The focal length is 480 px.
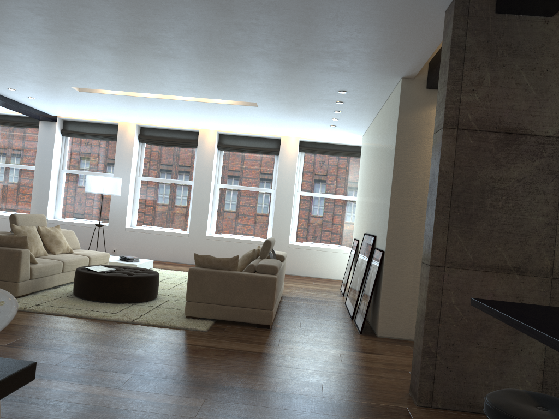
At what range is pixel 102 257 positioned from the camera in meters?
7.80

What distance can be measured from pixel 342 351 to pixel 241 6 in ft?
10.9

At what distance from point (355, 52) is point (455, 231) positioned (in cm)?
230

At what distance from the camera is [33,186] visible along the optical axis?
11.0 m

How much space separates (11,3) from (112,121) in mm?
6531

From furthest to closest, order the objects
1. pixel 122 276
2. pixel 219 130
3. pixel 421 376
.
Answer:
pixel 219 130 > pixel 122 276 > pixel 421 376

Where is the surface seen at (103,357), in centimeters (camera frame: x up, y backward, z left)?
(-119, -390, 141)

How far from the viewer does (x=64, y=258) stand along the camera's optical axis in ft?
22.2

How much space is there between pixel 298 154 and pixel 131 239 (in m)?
4.22

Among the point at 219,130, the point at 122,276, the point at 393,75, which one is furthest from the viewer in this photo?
the point at 219,130

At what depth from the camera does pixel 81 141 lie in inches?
446

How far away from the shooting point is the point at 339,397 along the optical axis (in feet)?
11.5

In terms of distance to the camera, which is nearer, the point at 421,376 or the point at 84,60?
the point at 421,376

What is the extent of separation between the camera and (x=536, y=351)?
3.46 m

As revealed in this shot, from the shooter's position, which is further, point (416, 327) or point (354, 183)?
point (354, 183)

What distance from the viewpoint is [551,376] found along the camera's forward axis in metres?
3.45

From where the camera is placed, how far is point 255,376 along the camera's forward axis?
3807 millimetres

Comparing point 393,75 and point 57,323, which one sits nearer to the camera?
point 57,323

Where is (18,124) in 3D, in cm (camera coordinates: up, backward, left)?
(199, -1126, 606)

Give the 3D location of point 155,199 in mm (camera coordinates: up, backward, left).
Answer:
(233, -11153, 2861)

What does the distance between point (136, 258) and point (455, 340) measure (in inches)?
256

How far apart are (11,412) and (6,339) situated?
1566 millimetres

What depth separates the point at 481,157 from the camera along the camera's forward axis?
3.50m
